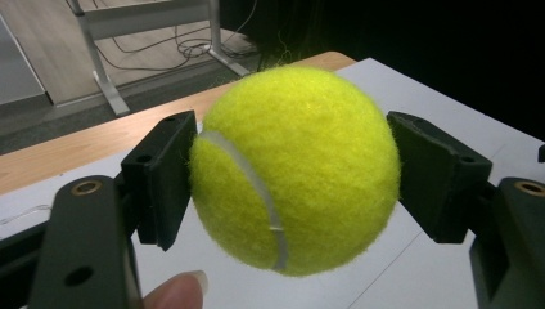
### How far is the surface at (85, 191) from where the picture was taken?
Relative to the camera, the surface at (85, 191) sits at a depth of 7 cm.

### How far would I have to move to get from the ball near (296, 171) to the surface at (303, 62) in a straight line?
The estimated distance from the surface at (303, 62) to the ball near (296, 171) is 60 cm.

### Judging by depth only, is the ball near (296, 171) nearer to the viewer than the surface at (303, 62)?
yes

### dist the surface at (115, 126) to the surface at (463, 283)?
The surface at (115, 126) and the surface at (463, 283) are 48 cm apart.

